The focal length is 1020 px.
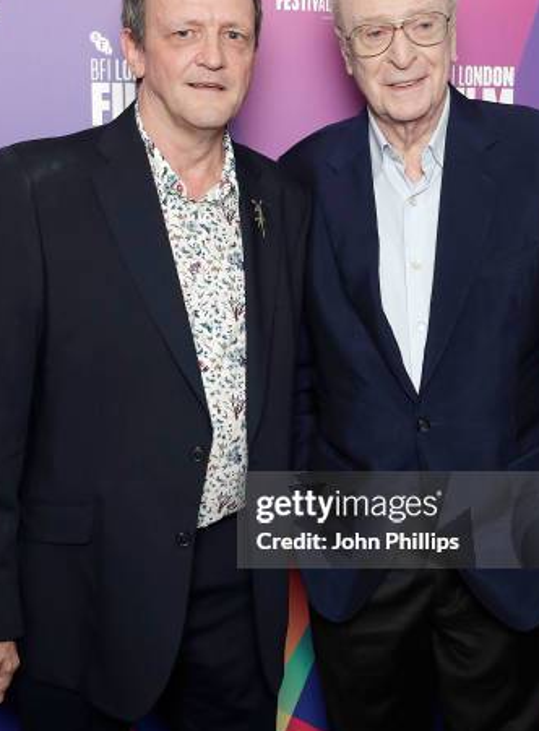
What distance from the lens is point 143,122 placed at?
6.09 feet

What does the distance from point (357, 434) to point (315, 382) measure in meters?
0.17

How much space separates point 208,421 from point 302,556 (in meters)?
0.48

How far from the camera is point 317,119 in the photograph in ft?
7.78

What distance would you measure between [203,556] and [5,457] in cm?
41

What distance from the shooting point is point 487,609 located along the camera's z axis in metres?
2.00

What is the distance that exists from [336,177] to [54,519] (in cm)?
85

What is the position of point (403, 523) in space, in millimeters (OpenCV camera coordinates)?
(258, 305, 1973)

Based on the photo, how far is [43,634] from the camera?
1.81m

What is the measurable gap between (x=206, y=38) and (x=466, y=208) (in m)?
0.57

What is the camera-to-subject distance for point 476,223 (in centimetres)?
190

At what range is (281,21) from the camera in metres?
2.32

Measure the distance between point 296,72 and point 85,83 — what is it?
1.57 ft

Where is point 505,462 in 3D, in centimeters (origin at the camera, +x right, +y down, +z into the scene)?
(45, 18, 195)

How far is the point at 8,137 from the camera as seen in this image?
2.26 meters

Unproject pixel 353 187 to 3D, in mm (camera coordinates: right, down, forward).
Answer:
(163, -347, 1994)

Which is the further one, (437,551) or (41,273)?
(437,551)

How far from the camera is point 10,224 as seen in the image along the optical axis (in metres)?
1.67

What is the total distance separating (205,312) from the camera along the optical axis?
1784mm
